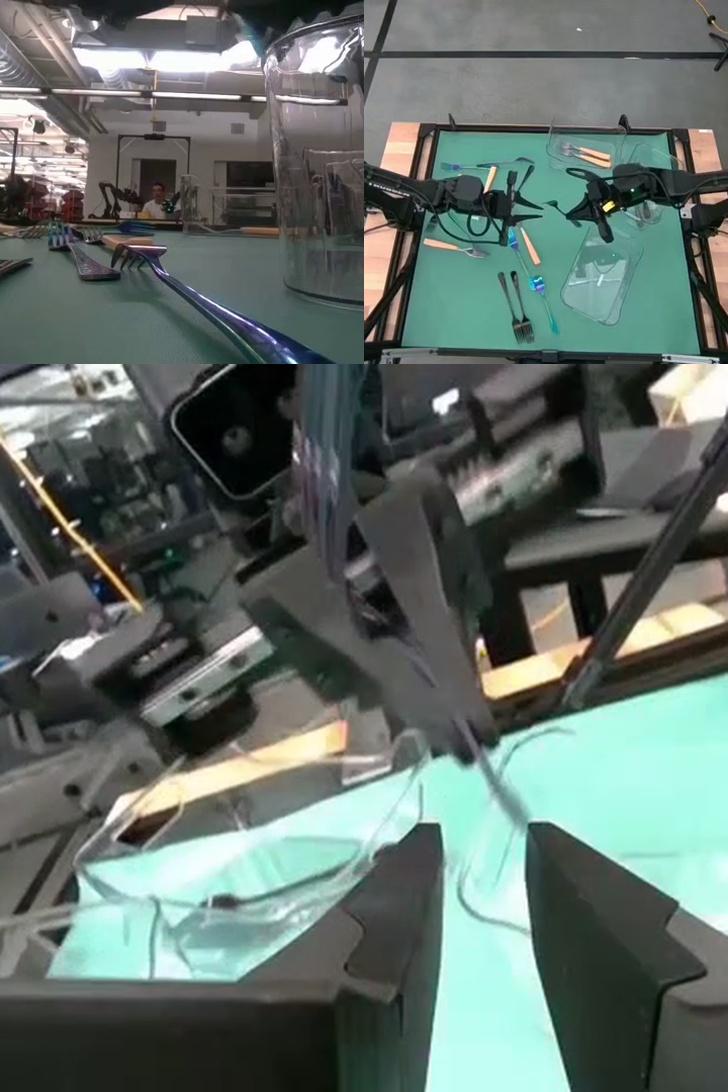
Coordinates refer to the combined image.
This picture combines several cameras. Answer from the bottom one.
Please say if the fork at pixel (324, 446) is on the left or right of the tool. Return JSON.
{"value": "left"}
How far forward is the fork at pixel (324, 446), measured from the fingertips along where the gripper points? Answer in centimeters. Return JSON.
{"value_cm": 10.6}
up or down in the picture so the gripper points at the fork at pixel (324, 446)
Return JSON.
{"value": "up"}
